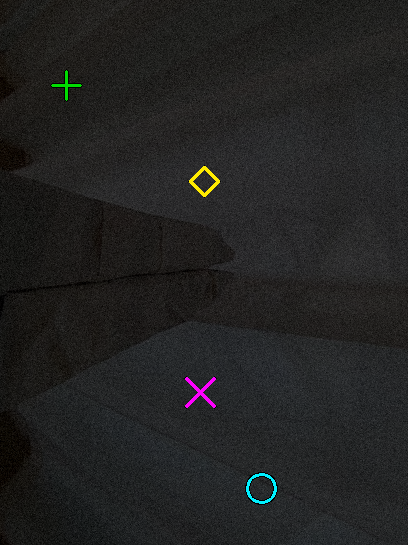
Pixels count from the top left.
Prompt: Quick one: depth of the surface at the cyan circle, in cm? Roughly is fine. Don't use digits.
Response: sixty-one centimetres

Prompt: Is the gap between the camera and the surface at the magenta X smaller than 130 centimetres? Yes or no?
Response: yes

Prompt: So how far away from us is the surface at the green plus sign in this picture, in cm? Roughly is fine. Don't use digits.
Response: eighty-three centimetres

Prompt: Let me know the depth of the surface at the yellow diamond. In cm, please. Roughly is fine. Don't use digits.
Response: sixty-two centimetres

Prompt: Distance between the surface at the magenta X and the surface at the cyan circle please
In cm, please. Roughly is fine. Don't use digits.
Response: fourteen centimetres

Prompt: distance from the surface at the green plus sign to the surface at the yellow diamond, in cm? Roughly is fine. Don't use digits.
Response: forty-one centimetres

